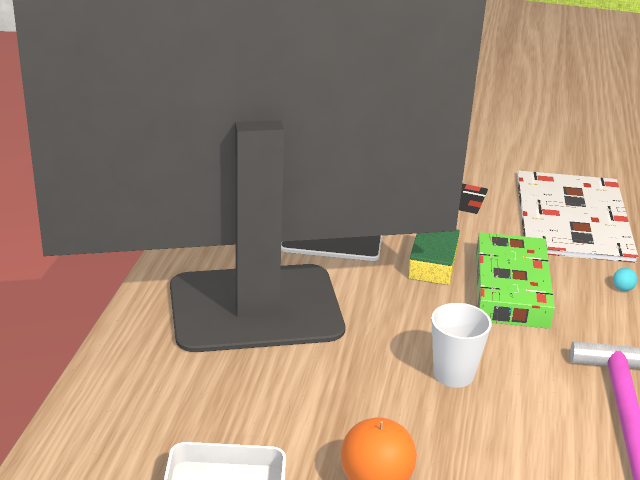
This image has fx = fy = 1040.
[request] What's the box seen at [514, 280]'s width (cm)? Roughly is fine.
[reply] 10
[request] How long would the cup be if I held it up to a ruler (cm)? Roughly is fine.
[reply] 10
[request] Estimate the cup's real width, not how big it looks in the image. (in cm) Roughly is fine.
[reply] 6
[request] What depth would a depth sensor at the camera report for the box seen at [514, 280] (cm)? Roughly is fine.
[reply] 142
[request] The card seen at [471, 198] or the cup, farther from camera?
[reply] card
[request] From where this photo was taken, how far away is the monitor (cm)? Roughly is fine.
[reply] 122
